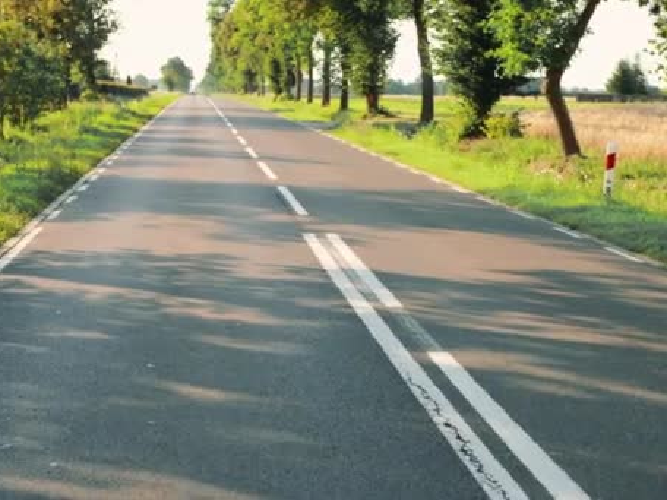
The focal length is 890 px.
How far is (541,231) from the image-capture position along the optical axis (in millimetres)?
11591

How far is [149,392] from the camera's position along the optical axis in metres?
4.97

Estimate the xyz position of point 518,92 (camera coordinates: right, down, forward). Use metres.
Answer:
(5.51, -4.68, 26.51)

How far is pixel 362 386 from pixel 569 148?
1623 centimetres

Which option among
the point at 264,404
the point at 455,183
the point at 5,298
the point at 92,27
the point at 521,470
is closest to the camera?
the point at 521,470

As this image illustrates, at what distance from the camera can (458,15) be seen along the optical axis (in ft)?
82.2

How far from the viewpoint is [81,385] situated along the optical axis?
508 centimetres

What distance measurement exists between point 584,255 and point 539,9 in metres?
9.94

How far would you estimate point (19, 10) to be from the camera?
123 feet

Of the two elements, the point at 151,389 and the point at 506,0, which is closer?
the point at 151,389

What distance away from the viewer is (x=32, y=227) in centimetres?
1095

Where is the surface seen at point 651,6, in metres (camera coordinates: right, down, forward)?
(6.93, -5.30, 19.35)

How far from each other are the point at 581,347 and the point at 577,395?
106 centimetres

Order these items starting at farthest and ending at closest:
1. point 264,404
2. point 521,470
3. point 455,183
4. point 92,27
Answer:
point 92,27 > point 455,183 > point 264,404 > point 521,470

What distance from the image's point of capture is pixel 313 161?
21521 millimetres

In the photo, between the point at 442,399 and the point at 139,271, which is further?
the point at 139,271

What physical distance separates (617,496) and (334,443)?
4.27ft

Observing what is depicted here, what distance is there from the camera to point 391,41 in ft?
126

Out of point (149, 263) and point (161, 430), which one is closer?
point (161, 430)

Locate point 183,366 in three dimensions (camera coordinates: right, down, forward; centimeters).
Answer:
(-91, 71, 545)

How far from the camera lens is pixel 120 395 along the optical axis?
4.92 m

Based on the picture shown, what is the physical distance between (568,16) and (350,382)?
1575 cm

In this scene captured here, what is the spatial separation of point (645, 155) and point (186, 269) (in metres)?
13.7
